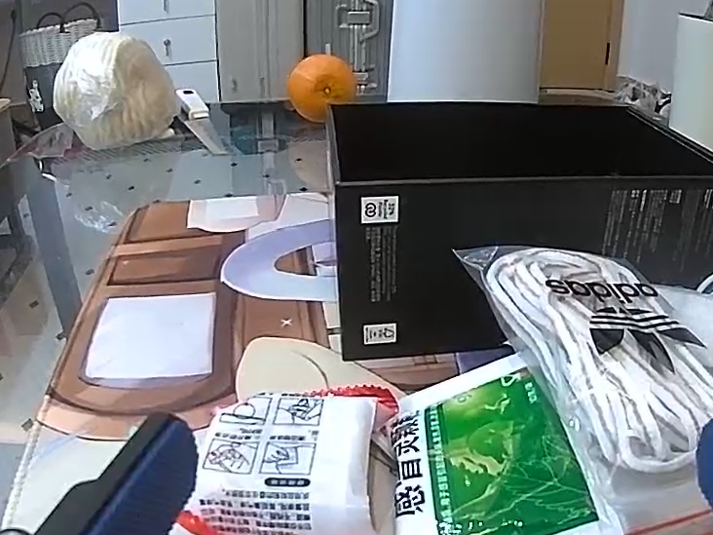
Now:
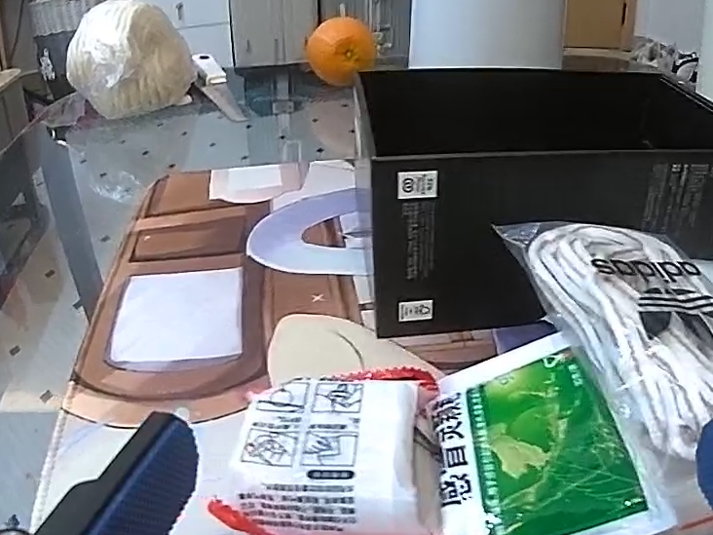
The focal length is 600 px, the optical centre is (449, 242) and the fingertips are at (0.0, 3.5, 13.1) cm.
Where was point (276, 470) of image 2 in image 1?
[235, 477]
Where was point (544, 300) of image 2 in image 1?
[501, 321]
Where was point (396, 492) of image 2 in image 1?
[350, 500]
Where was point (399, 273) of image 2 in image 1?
[363, 296]
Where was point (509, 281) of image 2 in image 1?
[471, 304]
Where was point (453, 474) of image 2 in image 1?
[408, 485]
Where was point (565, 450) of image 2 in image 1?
[517, 463]
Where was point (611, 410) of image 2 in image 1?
[563, 424]
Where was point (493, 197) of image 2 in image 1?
[453, 222]
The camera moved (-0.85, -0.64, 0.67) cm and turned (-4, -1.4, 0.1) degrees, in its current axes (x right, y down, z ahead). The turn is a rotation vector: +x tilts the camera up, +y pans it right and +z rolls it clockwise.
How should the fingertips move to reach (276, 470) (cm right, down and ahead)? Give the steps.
In image 1: (235, 477)
Lens distortion: too large to triangulate
Depth by eye ≈ 14.3 cm
Right of the camera ≈ -4.5 cm
Down from the camera ≈ 5.9 cm
From the fingertips = (right, down, depth) − fingertips = (-4.5, 5.9, 14.3) − (0.0, 3.5, 13.1) = (-4.5, 2.4, 1.2) cm
Is that point where the fingertips would close? no
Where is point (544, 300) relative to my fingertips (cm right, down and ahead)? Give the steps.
In image 1: (501, 321)
Lens distortion: small
Corrected for the turn = (501, 321) rotated by (4, 1.4, -0.1) degrees = (516, 279)
Shift in x = 516 − 544 = -28 px
Pixels from centre = 516 − 449 = 67 px
Depth = (focal length × move right − pixels from centre × move ahead) / shift = (600 × (-0.85) − 67 × 0.67) / (-28) = (-510 − 44.89) / (-28) = -554.89 / (-28) = 19.8 cm
Right of the camera = (x − centre x) × depth / focal length = (544 − 449) × 19.8 / 600 = 3.1 cm
Down from the camera = (y − centre y) × depth / focal length = (300 − 242) × 19.8 / 600 = 1.9 cm
From the fingertips = (right, down, depth) − fingertips = (3.1, 1.9, 19.8) − (0.0, 3.5, 13.1) = (3.1, -1.6, 6.7) cm
Is that point where the fingertips would close? no
